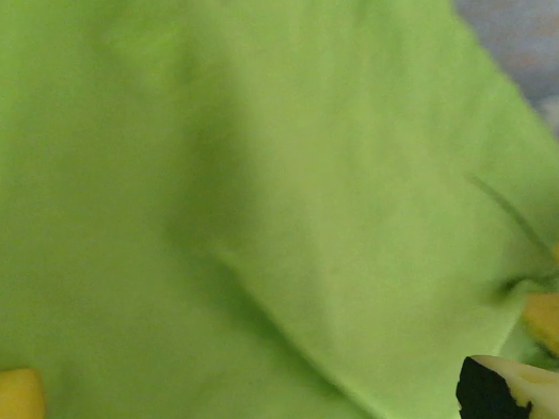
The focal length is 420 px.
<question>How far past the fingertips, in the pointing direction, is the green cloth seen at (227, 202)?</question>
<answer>Roughly 2.6 inches.</answer>
